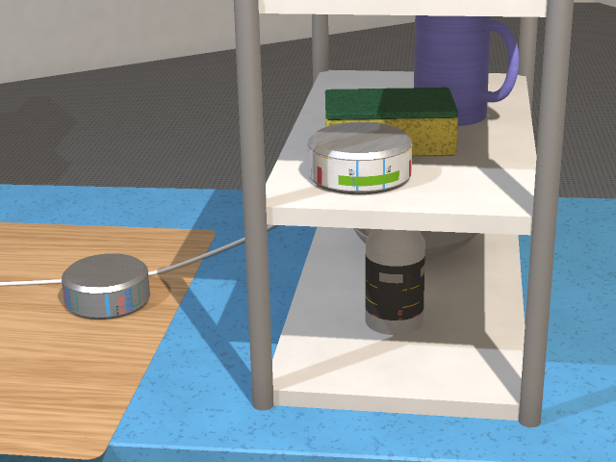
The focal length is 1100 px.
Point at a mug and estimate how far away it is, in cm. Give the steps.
Pixel: (462, 61)
Endpoints: (414, 70), (518, 70)
Span in pixels = 518 - 414 = 104 px
Actual span ≈ 9.7 cm
Depth = focal length * actual span / span in pixels = 1100 * 9.7 / 104 = 102.6 cm
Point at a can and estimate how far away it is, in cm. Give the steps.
Pixel: (106, 286)
Endpoints: (62, 291), (148, 281)
Span in pixels = sqrt((148 - 62)^2 + (291 - 281)^2) = 87 px
Actual span ≈ 8.4 cm
Depth = focal length * actual span / span in pixels = 1100 * 8.4 / 87 = 106.2 cm
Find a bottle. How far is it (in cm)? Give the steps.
Pixel: (395, 281)
Endpoints: (366, 282), (423, 282)
Span in pixels = 423 - 366 = 57 px
Actual span ≈ 5.2 cm
Depth = focal length * actual span / span in pixels = 1100 * 5.2 / 57 = 100.4 cm
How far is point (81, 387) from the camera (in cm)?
96.2
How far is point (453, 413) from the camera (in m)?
0.909
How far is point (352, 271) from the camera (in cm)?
112.7
